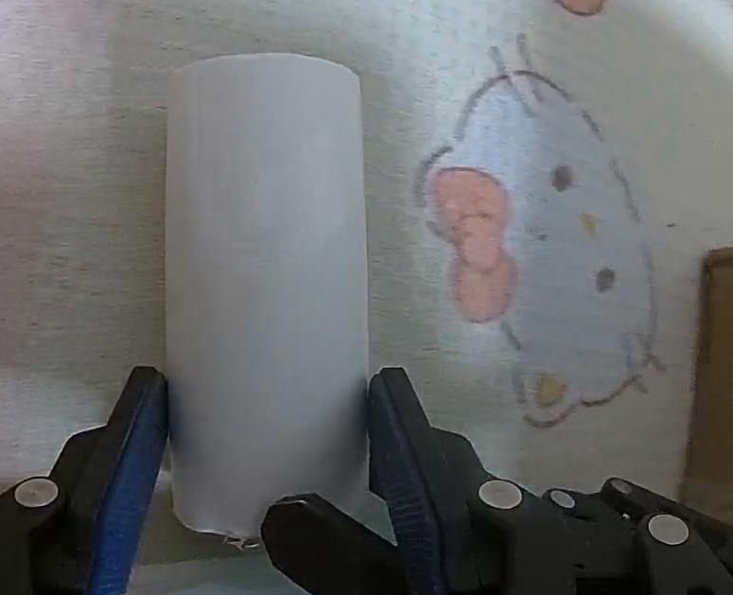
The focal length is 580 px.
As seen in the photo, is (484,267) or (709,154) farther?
(709,154)

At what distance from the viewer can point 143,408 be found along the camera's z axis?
4.05 inches

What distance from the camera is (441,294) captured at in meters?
0.173

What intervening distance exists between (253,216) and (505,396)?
11.1 centimetres

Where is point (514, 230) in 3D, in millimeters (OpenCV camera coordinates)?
(49, -21, 188)

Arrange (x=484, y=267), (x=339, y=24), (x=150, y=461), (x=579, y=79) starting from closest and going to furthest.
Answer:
(x=150, y=461)
(x=339, y=24)
(x=484, y=267)
(x=579, y=79)

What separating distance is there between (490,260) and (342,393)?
0.082m

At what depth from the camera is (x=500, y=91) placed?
18.9cm

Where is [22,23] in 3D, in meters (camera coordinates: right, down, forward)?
(-0.085, -0.068, 0.115)

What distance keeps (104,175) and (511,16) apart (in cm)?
15.6

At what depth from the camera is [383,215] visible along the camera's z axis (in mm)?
165

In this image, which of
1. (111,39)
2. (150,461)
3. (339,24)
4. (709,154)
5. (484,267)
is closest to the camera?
(150,461)

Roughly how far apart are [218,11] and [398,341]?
0.106 m

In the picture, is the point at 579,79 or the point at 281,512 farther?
the point at 579,79

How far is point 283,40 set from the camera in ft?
0.495

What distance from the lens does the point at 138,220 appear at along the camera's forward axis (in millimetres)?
132

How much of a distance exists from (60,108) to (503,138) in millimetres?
138

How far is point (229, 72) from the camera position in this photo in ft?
0.344

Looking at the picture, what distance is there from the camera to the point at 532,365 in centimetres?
19.1

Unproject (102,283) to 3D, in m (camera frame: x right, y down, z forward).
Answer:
(-0.062, -0.003, 0.128)

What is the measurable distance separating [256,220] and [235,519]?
0.062m

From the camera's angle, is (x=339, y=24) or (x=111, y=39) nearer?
(x=111, y=39)

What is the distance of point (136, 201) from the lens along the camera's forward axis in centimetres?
13.2
